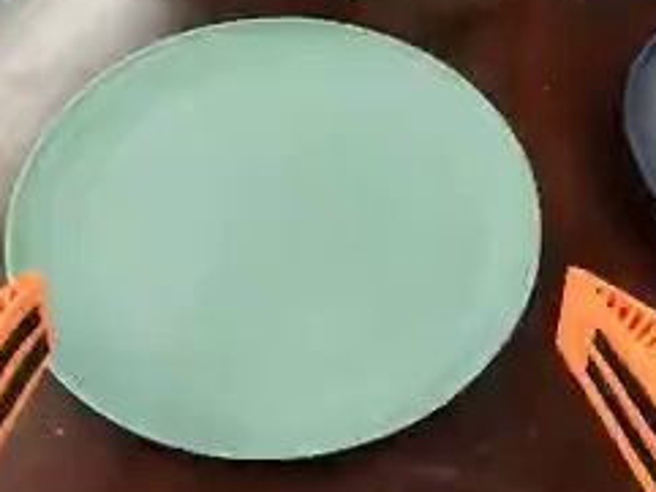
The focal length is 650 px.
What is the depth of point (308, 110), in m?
0.37
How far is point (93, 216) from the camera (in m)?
0.33
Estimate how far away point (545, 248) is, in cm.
31.9
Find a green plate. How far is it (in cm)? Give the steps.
Pixel: (276, 216)
Opposite edges: (6, 239), (537, 239)
Size in the image = 537 - 6 = 531 px
True size: about 25.1 cm
Depth = focal length * true size / size in the image = 650 * 25.1 / 531 = 30.7 cm
